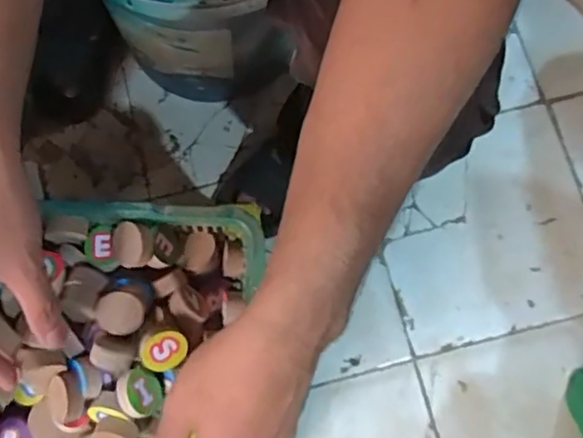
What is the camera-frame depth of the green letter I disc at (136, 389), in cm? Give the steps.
Edges: (139, 365), (139, 419)
Real size across the line of sight: about 3.6 cm
Size in pixels = 419 - 365 = 54 px
Focal length: about 600 px
Distance from the camera = focal length * real size / size in pixels = 600 * 3.6 / 54 = 40.0 cm
